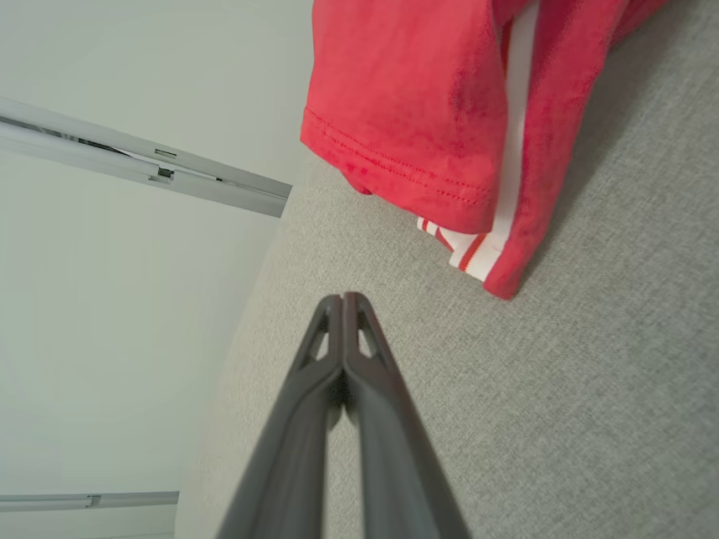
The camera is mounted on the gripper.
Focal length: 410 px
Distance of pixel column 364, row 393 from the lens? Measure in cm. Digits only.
7.6
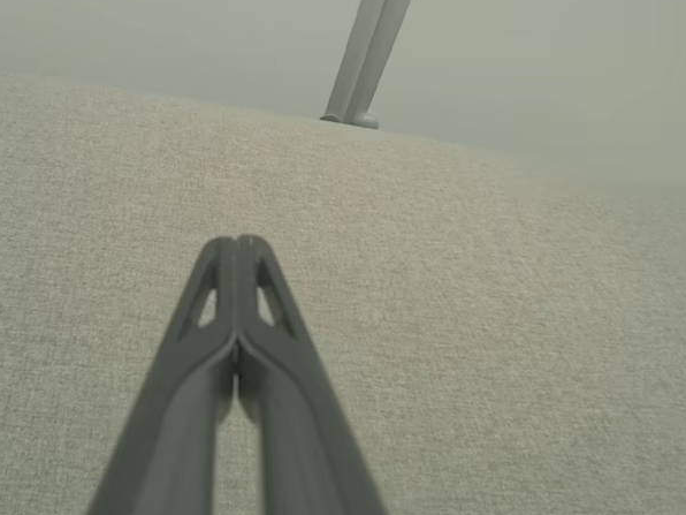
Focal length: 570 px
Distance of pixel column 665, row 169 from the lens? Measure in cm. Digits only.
103.9
